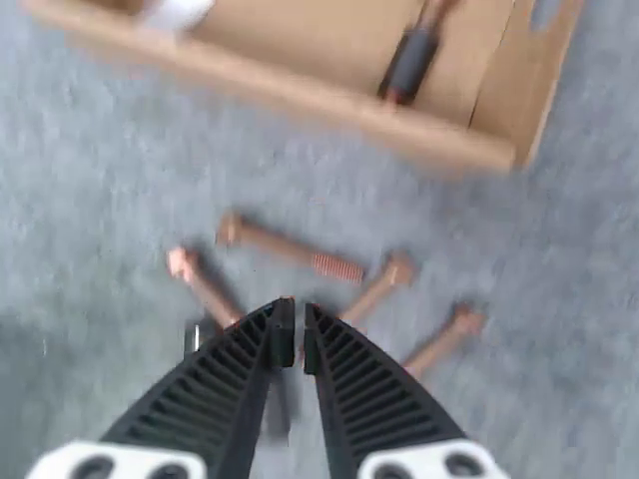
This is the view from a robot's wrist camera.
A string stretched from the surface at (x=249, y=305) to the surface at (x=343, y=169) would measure 85 mm.
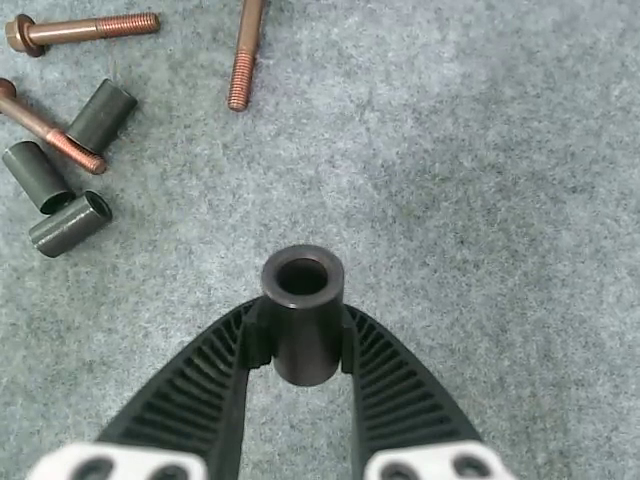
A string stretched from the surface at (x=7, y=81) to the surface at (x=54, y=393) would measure 161 mm.
